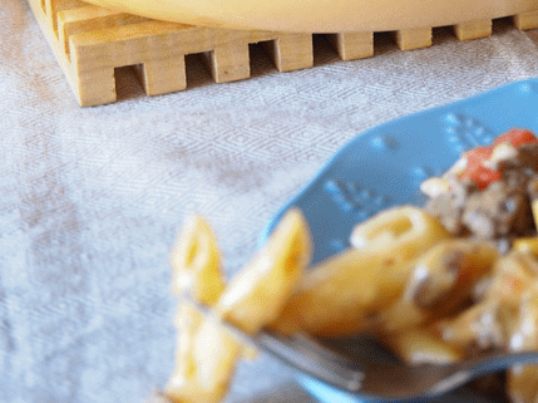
- Does the spot at <10, 94> or the spot at <294, 308> sit farther from the camera?
- The spot at <10, 94> is further.
- What is the distance between the camera and the diced tomato at <484, 153>?
- Its depth is about 18.2 in.
- Check: the ground beef at <493, 200> nearer than 40 in to camera?
- Yes
- What's the range from the camera to the spot at <332, 231>?
- Approximately 17.9 in.
- Give the depth of the spot at <92, 278> relative to the camera.
- That's 19.1 in.
- How far is the spot at <294, 308> located from the diced tomato at <484, 153>?
- approx 3.3 in
